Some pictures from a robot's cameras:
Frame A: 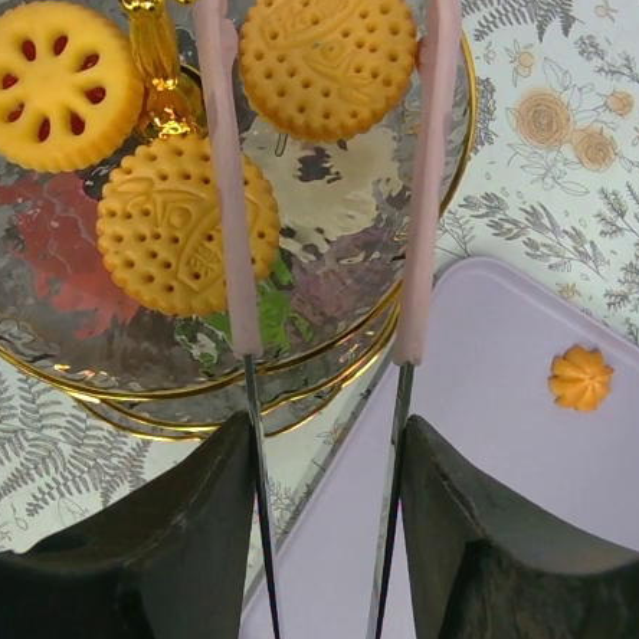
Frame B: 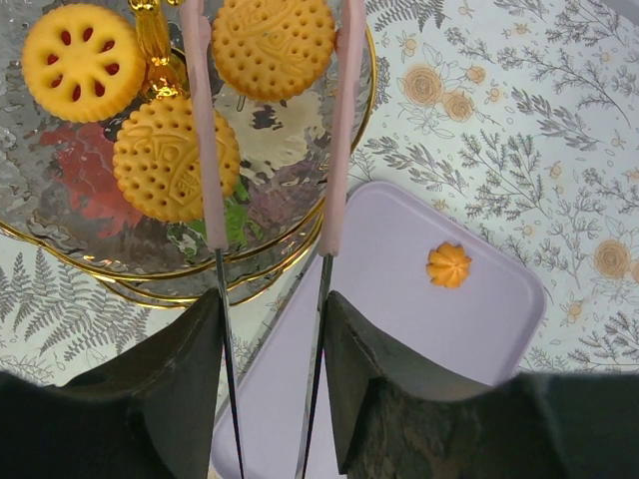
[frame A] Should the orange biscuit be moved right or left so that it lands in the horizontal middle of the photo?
Right
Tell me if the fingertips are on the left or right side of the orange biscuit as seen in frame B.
Right
